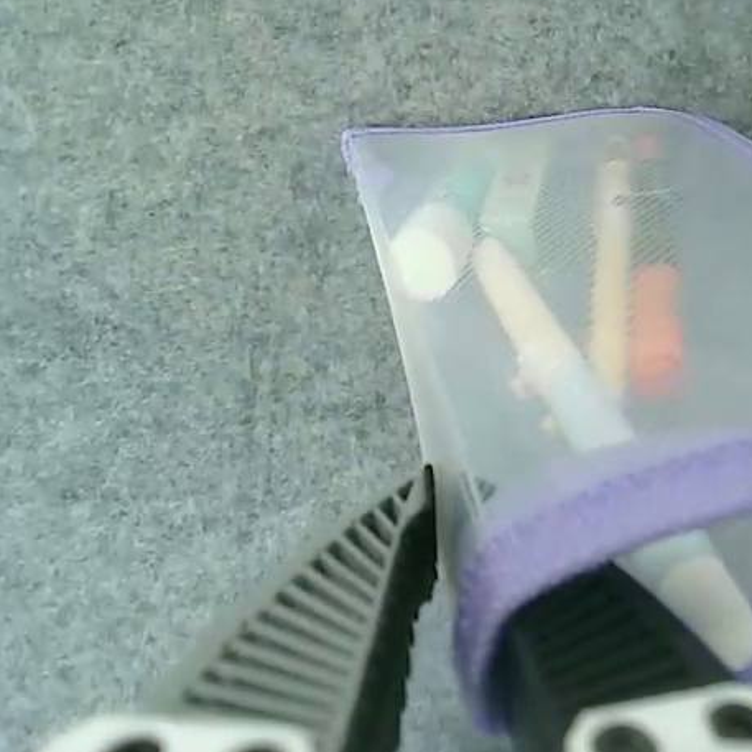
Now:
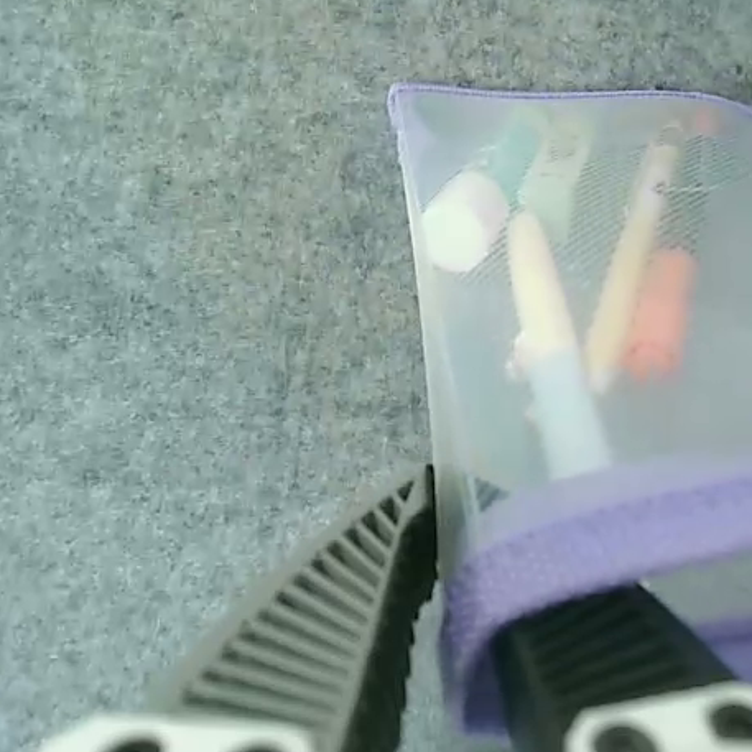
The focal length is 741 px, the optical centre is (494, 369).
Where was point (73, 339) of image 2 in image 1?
[42, 364]
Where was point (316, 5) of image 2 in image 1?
[254, 23]
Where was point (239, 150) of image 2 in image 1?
[190, 170]
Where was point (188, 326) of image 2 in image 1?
[153, 343]
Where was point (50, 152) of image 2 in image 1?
[6, 185]
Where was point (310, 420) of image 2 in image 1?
[279, 426]
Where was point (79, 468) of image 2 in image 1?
[58, 488]
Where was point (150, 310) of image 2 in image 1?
[115, 330]
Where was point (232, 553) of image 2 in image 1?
[213, 561]
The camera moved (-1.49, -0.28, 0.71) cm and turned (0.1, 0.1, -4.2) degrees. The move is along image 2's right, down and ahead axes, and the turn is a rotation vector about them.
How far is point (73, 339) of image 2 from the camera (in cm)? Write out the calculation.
Same point in image 1: (42, 364)
Lens distortion: small
Without the rotation = (42, 364) rotated by (-0.1, -0.1, 4.2) degrees = (42, 332)
Shift in x = 42 - 73 = -31 px
Pixels from centre = 42 - 494 = -452 px
Depth = (focal length × move right - pixels from centre × move ahead) / shift = (741 × (-1.49) - (-452) × 0.71) / (-31) = (-1104.09 - (-320.92)) / (-31) = -783.17 / (-31) = 25.3 cm
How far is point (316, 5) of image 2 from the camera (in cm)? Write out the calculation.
Same point in image 1: (254, 23)
Lens distortion: small
Without the rotation = (254, 23) rotated by (-0.1, -0.1, 4.2) degrees = (279, 8)
Shift in x = 279 - 316 = -37 px
Pixels from centre = 279 - 494 = -215 px
Depth = (focal length × move right - pixels from centre × move ahead) / shift = (741 × (-1.49) - (-215) × 0.71) / (-37) = (-1104.09 - (-152.65)) / (-37) = -951.44 / (-37) = 25.7 cm
